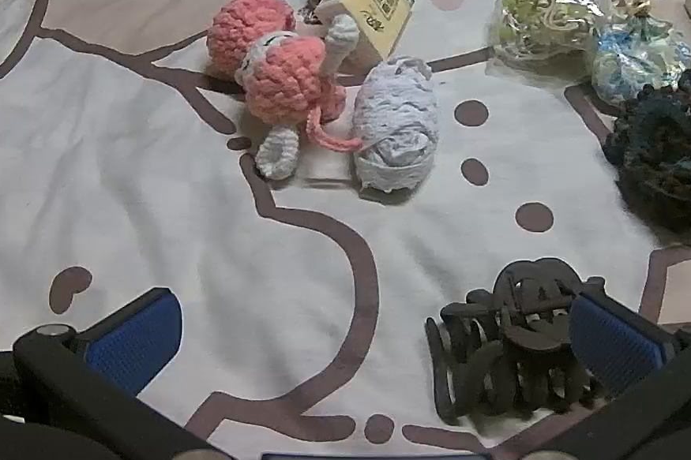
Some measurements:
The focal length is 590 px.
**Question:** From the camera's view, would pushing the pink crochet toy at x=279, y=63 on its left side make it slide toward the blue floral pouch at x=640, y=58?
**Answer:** yes

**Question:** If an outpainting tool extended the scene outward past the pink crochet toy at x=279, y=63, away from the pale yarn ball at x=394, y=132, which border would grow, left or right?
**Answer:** left

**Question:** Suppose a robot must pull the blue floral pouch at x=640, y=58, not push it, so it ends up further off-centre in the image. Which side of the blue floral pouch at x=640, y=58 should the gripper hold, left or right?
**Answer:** right

